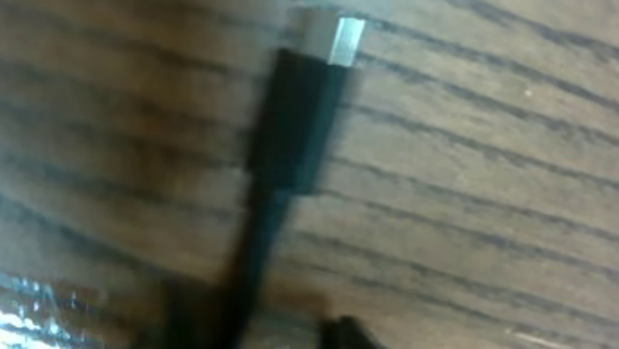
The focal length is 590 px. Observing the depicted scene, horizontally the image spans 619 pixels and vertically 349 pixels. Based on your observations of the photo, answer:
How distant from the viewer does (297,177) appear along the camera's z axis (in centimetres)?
9.8

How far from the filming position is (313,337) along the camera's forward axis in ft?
0.351

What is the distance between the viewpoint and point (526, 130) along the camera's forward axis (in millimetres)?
105

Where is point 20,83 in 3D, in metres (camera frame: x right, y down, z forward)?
(-0.043, -0.013, 0.083)

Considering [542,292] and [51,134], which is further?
[542,292]

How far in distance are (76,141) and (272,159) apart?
31 millimetres

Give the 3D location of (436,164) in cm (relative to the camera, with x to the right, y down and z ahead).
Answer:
(2.2, -0.2, 10.3)

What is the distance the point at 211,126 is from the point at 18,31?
0.032 meters

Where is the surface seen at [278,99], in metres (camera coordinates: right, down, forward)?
(-0.005, -0.012, 0.093)

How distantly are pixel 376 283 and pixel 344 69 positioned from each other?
39mm

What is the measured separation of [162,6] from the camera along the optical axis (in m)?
0.085

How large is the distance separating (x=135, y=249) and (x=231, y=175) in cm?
2.0

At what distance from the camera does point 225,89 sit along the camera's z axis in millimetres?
91

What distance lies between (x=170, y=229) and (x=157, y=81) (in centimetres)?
2.4

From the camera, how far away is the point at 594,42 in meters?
0.103

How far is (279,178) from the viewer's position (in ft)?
0.318

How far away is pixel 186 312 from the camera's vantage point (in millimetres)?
100

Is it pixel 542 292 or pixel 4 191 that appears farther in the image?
pixel 542 292

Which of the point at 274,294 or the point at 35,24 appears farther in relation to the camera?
the point at 274,294

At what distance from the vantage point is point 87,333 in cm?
9.7
